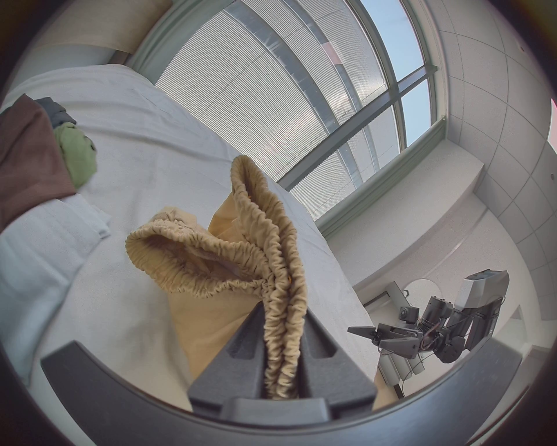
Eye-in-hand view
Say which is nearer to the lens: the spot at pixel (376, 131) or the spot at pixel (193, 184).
The spot at pixel (193, 184) is closest.
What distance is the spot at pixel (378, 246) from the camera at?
Depth: 1.70 metres.
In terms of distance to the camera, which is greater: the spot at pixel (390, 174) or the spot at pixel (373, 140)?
I'd go with the spot at pixel (390, 174).
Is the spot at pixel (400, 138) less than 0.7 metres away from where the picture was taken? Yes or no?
no
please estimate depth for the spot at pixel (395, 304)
1.58 metres.
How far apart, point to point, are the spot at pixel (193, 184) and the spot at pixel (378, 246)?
Roughly 2.07 metres.
